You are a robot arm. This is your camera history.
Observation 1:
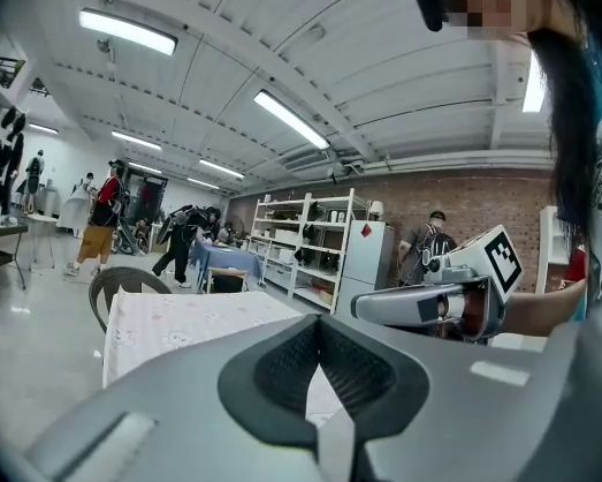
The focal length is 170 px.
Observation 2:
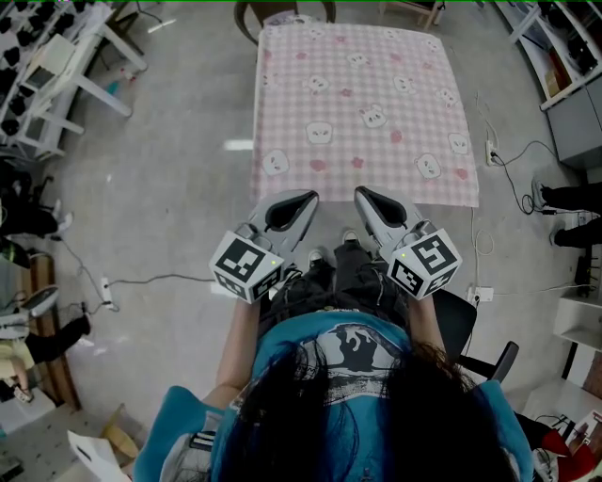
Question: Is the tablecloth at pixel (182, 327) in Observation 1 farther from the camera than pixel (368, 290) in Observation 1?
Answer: no

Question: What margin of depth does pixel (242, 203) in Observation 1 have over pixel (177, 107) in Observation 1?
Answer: 317 cm

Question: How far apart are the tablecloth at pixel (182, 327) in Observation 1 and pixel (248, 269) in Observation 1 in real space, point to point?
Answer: 167 cm

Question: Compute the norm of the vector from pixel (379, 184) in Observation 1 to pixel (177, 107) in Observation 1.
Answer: 396 cm

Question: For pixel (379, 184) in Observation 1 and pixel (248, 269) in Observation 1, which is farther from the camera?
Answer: pixel (379, 184) in Observation 1

